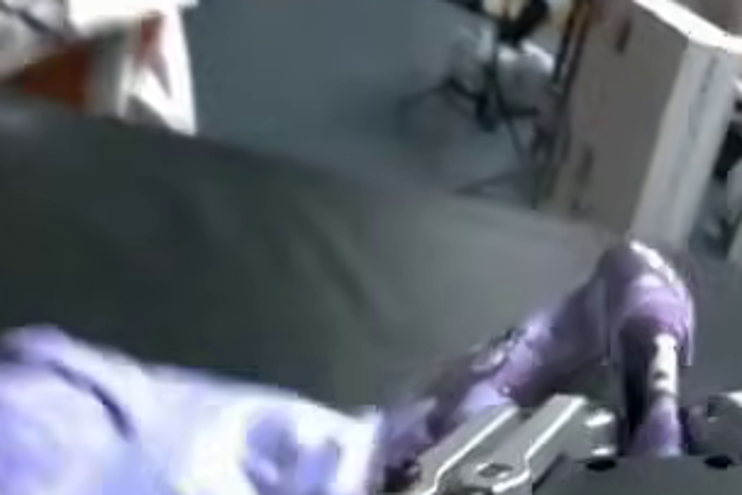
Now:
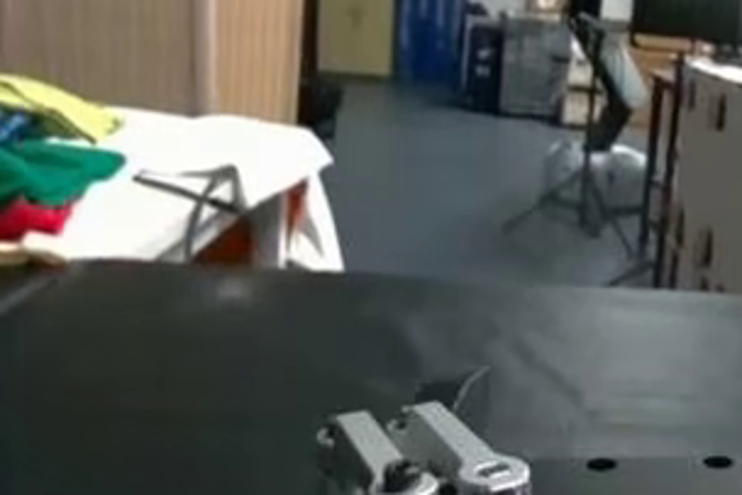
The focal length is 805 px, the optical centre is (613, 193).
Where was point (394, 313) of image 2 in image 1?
[191, 181]
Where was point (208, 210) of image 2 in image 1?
[19, 26]
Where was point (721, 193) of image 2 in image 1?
[609, 115]
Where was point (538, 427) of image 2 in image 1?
[304, 329]
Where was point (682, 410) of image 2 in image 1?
[463, 334]
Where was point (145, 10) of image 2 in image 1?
out of view
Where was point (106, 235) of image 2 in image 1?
out of view
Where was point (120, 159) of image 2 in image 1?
out of view
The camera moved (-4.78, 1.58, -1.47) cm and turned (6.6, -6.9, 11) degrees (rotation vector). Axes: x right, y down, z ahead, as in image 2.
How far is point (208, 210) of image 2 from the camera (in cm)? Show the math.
In image 1: (19, 26)
Lens distortion: too large to triangulate
Estimated depth ≈ 78.1 cm
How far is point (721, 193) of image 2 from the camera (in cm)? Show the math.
In image 1: (609, 115)
Lens distortion: small
With the camera's turn undone = (609, 115) rotated by (-6.6, 6.9, -11) degrees = (700, 200)
Shift in x = 700 - 721 = -21 px
Pixels from centre = 700 - 613 = 87 px
Depth = (focal length · move right - pixels from centre · move ahead) / shift = (805 · (-4.78) - 87 · (-1.47)) / (-21) = (-3847.9 - (-127.89)) / (-21) = -3720.01 / (-21) = 177.1 cm
